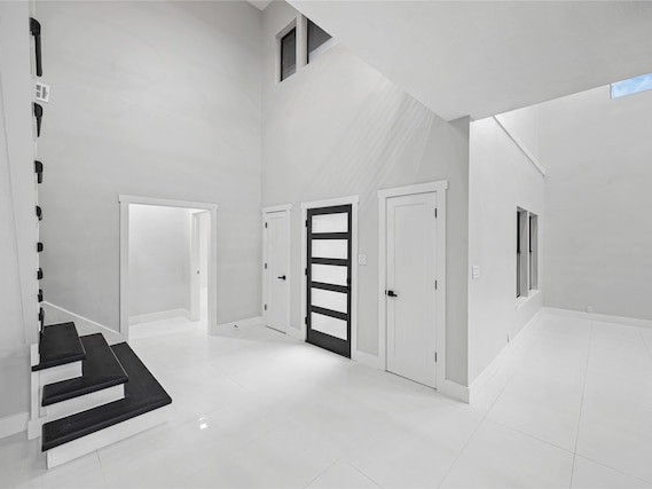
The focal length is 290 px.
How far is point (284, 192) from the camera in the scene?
4927 mm

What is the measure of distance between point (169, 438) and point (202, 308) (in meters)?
4.66

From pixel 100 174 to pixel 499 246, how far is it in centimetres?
512

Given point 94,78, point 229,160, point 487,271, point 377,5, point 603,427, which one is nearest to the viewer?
point 377,5

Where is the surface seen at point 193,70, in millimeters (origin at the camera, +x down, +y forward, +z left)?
(-2727, 4656, 2080)

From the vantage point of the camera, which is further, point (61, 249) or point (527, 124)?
point (527, 124)

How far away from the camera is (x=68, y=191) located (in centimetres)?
364

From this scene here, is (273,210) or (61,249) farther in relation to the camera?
(273,210)

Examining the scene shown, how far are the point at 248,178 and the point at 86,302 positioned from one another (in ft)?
9.64

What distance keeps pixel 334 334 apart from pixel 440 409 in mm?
1733

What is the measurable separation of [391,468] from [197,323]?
15.0ft

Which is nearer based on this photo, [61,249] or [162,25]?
[61,249]

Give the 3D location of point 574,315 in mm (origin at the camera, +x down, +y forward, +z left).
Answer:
(1408, 5744, -4922)

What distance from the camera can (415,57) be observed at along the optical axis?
193 centimetres

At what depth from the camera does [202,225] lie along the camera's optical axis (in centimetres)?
586

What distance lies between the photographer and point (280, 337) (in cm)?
472

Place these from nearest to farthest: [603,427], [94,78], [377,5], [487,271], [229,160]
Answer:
[377,5] → [603,427] → [487,271] → [94,78] → [229,160]

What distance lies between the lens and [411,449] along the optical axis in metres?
2.16

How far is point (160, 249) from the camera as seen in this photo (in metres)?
5.79

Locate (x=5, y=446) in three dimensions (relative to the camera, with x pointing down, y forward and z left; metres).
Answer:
(1.53, 2.28, 2.44)

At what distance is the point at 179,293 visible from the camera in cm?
600

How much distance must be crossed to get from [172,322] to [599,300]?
808 centimetres

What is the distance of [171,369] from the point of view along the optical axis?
353 centimetres
